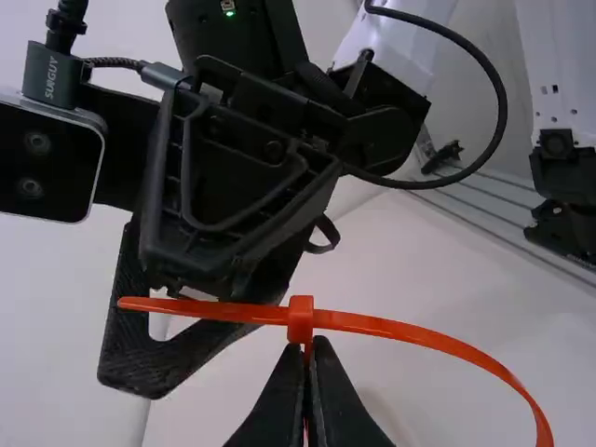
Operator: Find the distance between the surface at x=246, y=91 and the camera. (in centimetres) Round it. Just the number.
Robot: 14
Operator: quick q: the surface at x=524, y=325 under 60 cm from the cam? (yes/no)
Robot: yes
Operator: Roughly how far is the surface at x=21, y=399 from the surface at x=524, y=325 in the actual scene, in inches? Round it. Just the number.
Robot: 25
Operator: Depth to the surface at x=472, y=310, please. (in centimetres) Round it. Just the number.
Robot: 49
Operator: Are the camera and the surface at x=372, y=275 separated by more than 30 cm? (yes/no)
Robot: yes
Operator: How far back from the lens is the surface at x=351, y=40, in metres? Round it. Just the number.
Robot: 0.25
